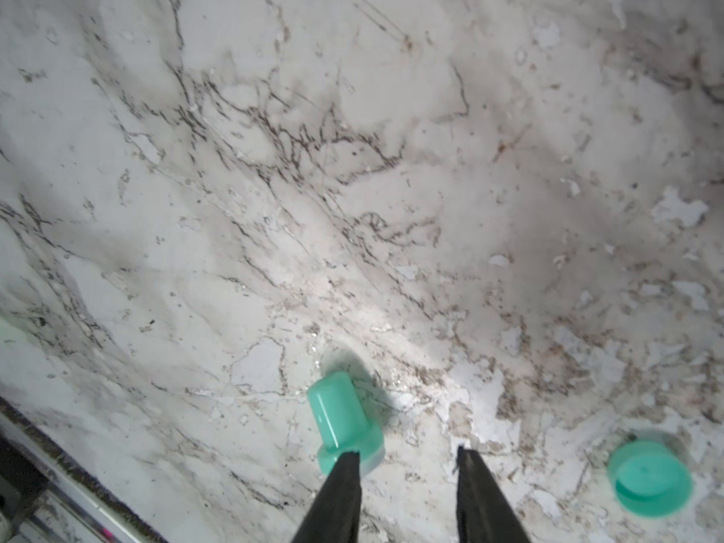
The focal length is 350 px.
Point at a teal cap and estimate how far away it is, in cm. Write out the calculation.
Position in the image: (649, 478)
Endpoints: (614, 492), (683, 464)
Apparent span = √((683 − 614)² + (492 − 464)²) = 74 px
Physical span ≈ 2.6 cm
Distance from the camera = focal length × physical span / apparent span = 350 × 2.6 / 74 = 12.3 cm
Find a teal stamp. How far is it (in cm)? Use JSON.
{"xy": [343, 425], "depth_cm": 13.1}
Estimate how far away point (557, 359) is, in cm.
13.1
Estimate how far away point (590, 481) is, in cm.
13.9
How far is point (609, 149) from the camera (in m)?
0.112
